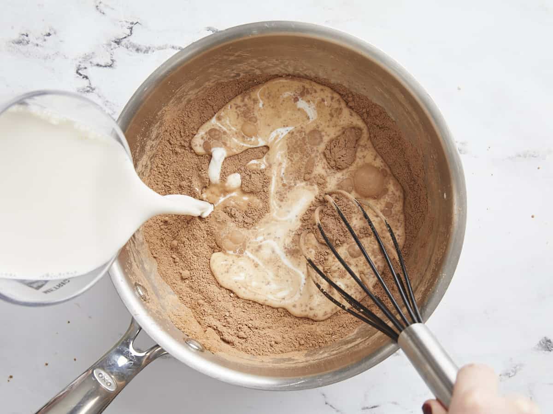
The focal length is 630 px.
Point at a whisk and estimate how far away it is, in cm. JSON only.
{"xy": [397, 324], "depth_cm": 35.7}
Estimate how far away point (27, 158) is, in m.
0.319
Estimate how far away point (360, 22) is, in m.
0.434
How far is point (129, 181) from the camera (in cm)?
34.8
